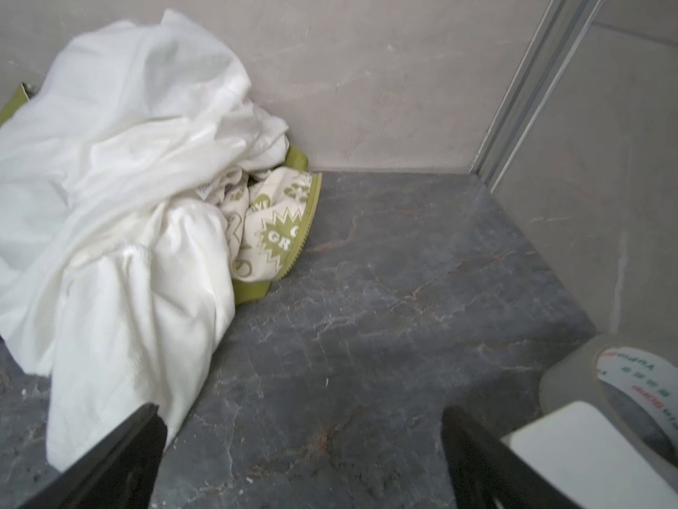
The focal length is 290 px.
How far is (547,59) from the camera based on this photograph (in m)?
0.38

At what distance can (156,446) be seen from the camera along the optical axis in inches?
3.19

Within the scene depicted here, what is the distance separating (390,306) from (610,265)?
245mm

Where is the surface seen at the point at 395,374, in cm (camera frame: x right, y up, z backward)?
(4.3, -9.1, -23.6)

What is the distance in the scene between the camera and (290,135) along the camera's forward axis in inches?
16.52

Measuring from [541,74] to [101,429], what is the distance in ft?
1.76

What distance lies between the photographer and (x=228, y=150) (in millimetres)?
251

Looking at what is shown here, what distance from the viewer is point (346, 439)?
7.86 inches

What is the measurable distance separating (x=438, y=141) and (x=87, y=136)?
0.42 metres

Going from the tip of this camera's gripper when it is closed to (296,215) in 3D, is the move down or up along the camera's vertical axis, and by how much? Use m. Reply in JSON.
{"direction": "up", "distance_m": 0.083}

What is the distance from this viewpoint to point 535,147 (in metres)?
0.41

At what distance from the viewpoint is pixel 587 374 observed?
0.21 m

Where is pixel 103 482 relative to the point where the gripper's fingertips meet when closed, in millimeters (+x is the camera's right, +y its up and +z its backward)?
(-41, 1, 35)

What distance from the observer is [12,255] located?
0.599 feet

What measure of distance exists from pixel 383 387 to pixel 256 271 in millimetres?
133

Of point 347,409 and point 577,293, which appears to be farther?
point 577,293

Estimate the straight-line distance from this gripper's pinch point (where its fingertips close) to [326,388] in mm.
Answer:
134

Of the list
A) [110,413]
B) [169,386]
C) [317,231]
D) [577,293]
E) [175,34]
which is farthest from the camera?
[577,293]

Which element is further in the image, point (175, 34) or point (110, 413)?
point (175, 34)

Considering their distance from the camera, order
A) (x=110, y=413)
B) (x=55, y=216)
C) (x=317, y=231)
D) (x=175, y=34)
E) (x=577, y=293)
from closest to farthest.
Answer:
(x=110, y=413) → (x=55, y=216) → (x=175, y=34) → (x=317, y=231) → (x=577, y=293)

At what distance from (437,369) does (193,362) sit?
19.1cm

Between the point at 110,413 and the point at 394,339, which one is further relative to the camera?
the point at 394,339

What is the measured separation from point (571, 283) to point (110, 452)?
44.7 cm

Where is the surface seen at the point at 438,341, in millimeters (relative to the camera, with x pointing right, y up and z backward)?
(85, -71, -262)

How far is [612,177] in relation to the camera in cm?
33.9

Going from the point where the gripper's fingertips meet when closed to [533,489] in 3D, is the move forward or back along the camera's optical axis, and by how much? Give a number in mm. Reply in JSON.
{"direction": "back", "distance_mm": 27}

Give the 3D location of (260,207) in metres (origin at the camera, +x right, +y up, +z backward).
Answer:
(-0.080, 0.044, -0.276)
